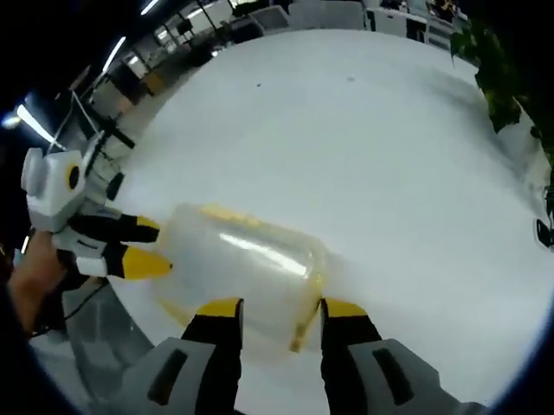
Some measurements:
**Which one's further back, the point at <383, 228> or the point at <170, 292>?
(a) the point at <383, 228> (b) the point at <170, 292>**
(b) the point at <170, 292>

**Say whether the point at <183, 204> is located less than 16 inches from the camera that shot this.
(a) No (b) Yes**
(b) Yes

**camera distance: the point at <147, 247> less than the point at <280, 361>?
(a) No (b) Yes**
(a) No

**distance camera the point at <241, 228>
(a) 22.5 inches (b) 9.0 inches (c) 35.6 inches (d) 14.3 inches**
(b) 9.0 inches

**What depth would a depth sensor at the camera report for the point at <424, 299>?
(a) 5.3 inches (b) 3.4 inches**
(a) 5.3 inches

